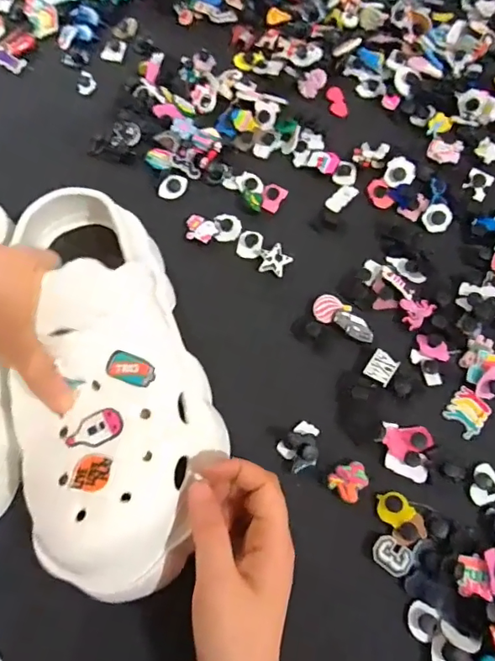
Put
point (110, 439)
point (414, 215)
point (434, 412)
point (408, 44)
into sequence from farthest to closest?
point (408, 44), point (414, 215), point (434, 412), point (110, 439)

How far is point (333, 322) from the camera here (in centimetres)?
39.3

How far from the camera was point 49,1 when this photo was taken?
0.537 metres

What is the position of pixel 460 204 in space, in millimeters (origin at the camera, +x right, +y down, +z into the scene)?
(184, -108, 430)

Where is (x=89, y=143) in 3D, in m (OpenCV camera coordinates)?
(-0.147, -0.174, 0.469)

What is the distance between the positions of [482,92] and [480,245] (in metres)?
0.159

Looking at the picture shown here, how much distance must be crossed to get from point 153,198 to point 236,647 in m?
0.348

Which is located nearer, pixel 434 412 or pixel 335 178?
pixel 434 412

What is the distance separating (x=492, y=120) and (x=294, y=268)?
0.237 m

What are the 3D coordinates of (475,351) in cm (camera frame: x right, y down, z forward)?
(17.3, 1.6, 37.7)

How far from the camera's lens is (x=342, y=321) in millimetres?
390

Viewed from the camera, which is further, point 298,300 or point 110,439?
point 298,300

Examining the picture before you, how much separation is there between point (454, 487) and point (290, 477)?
116 mm

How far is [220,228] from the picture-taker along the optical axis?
1.414 ft

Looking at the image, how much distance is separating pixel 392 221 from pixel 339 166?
0.072 metres

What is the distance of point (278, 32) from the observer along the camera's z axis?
50.9 cm

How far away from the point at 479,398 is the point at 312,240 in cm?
18.3

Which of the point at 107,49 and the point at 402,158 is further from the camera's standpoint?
the point at 107,49

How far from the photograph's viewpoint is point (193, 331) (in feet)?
1.294

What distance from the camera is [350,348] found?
387 mm

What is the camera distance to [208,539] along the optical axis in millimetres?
277

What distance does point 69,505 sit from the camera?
0.925ft

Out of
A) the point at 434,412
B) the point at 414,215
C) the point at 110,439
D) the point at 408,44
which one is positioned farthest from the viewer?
the point at 408,44
